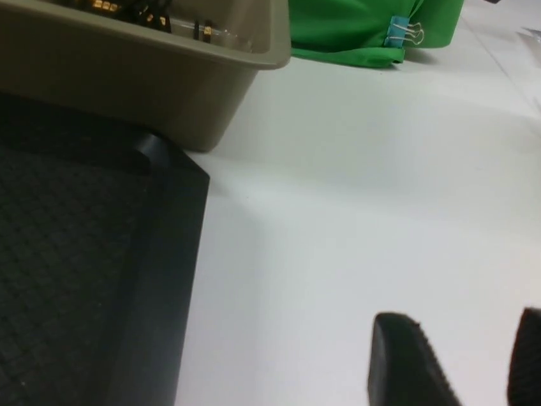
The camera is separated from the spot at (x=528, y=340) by 11.1 cm.
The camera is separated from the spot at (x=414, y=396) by 8.9 cm.
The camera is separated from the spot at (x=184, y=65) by 35.7 cm.
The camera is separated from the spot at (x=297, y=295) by 33.0 cm.
